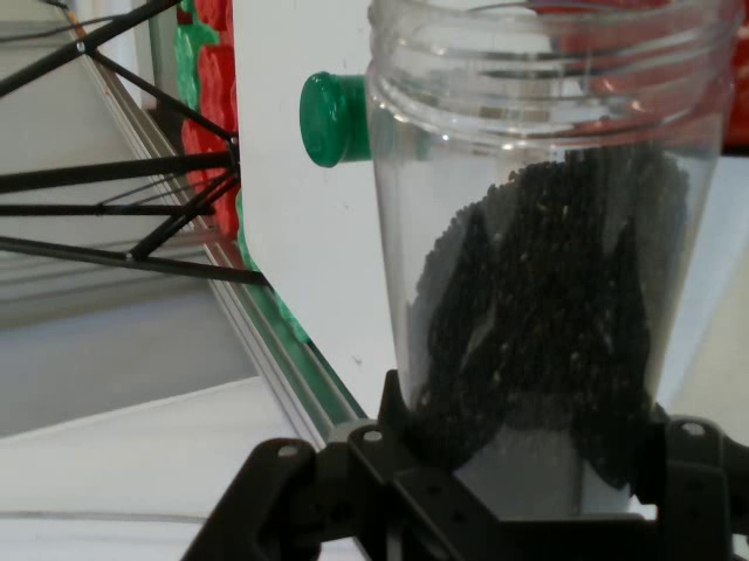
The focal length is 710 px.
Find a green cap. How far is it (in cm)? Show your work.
Position in the image: (334, 119)
Opposite edges: (329, 73), (336, 164)
Size in pixels = √((336 − 329)² + (164 − 73)²) = 91 px
True size ≈ 3.4 cm
Depth = focal length × true size ÷ size in pixels = 710 × 3.4 ÷ 91 = 26.5 cm
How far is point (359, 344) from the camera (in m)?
0.556
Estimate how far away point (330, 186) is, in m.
0.548
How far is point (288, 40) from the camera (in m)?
0.572
